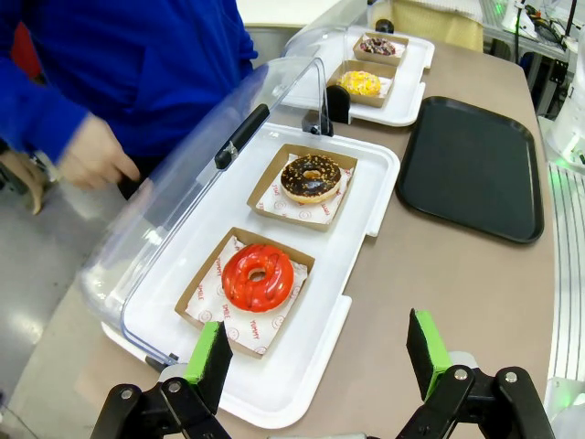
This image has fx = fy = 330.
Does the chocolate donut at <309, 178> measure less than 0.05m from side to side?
no
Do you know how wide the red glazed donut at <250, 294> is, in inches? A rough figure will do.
About 3in.
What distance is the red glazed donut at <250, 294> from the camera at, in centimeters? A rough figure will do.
About 39cm from the camera.
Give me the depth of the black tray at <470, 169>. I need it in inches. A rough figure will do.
The depth is 21in.
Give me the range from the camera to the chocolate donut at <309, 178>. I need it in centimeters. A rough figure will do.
Looks like 51cm.
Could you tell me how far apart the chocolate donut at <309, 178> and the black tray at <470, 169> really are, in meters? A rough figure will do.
That's roughly 0.30m.
